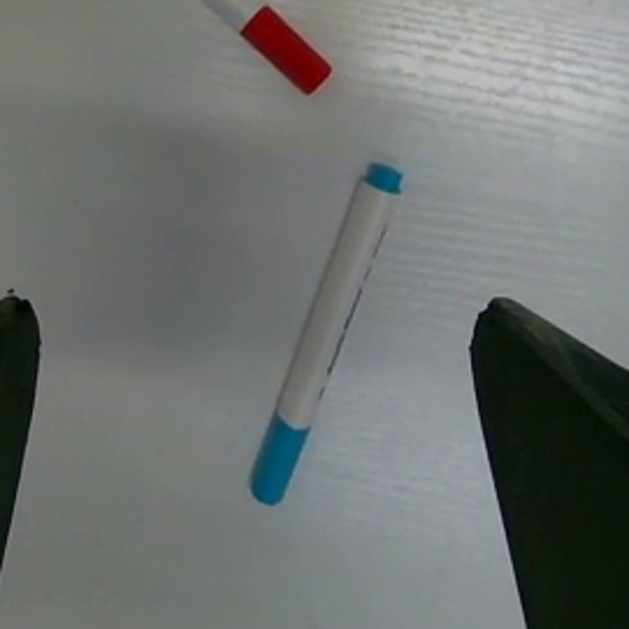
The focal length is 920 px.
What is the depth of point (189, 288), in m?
0.308
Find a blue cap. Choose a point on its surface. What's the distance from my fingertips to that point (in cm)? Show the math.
Where the fingertips would meet: pixel (254, 316), depth ≈ 14.9 cm
Blue cap: pixel (284, 444), depth ≈ 30.9 cm
Ahead = object depth - fingertip depth = 30.9 - 14.9 = 16.0 cm
Right of the fingertips ≈ 0.7 cm
Down from the fingertips ≈ 6.7 cm
Total distance = √(ahead² + right² + down²) = √(16.0² + 0.7² + 6.7²) = 17.4 cm
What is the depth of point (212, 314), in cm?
30.9
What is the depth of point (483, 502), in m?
0.315
